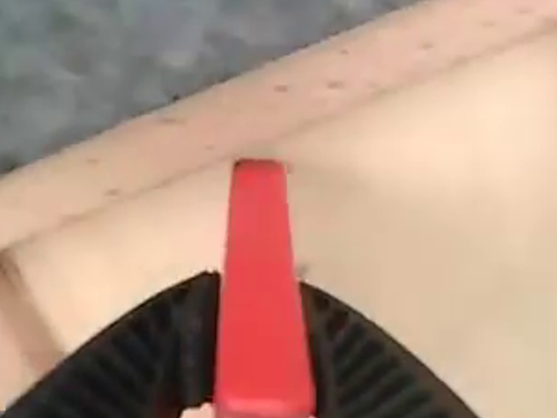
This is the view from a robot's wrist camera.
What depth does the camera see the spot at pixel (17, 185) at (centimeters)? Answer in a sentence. Measured from the camera, the spot at pixel (17, 185) is 13.6 cm away.
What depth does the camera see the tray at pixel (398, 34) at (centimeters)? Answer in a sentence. Measured from the camera, the tray at pixel (398, 34) is 12.6 cm away.
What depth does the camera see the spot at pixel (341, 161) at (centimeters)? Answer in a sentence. Measured from the camera, the spot at pixel (341, 161) is 14.2 cm away.
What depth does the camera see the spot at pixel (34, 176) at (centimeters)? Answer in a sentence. Measured from the camera, the spot at pixel (34, 176) is 13.6 cm away.
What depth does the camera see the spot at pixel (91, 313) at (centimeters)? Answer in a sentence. Measured from the camera, the spot at pixel (91, 313) is 15.2 cm away.
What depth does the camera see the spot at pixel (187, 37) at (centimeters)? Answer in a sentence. Measured from the camera, the spot at pixel (187, 37) is 13.3 cm away.
